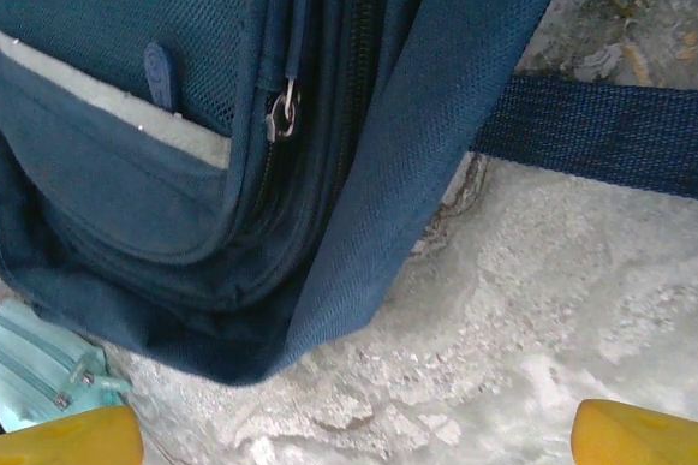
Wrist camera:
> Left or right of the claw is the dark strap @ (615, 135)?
right
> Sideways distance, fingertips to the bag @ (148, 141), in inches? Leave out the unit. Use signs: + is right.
-2.6
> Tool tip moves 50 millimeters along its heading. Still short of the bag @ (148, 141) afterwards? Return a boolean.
True
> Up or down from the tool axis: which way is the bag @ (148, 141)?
up
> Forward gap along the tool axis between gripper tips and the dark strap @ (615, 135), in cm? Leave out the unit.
4.7
